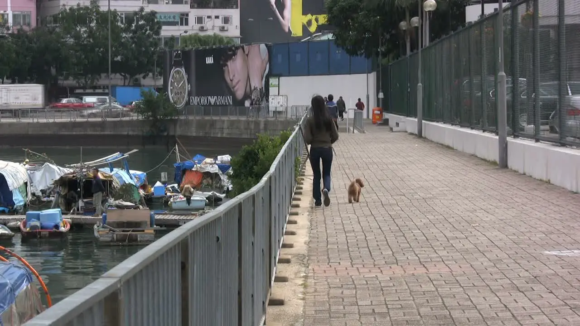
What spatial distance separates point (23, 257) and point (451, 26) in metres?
33.9

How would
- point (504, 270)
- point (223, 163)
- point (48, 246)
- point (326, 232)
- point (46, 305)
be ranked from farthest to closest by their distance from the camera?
point (223, 163) > point (48, 246) > point (46, 305) > point (326, 232) > point (504, 270)

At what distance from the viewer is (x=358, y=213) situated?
12961mm

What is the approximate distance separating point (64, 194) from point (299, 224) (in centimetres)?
4127

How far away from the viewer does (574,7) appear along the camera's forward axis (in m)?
14.3

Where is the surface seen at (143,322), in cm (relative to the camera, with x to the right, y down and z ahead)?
(-49, 53, 285)

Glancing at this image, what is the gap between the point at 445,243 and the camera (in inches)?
392

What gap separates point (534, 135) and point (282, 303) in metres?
11.1

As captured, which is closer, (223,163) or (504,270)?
(504,270)

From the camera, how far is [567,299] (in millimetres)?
7008

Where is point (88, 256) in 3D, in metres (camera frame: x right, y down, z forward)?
(-8.25, 3.84, 35.00)

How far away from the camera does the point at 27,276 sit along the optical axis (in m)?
13.8

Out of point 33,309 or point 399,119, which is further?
point 399,119

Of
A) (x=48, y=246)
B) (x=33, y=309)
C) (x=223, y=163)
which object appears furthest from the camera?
(x=223, y=163)

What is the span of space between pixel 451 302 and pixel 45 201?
5086 cm

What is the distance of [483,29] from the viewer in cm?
2250

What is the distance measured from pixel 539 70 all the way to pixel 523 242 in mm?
7462

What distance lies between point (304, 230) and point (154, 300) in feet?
27.9

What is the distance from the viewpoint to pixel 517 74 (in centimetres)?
1859

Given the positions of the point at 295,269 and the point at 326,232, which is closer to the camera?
the point at 295,269

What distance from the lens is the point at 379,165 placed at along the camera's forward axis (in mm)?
21891

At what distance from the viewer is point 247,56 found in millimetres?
76812

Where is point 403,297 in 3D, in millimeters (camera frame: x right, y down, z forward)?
(979, 1162, 7387)
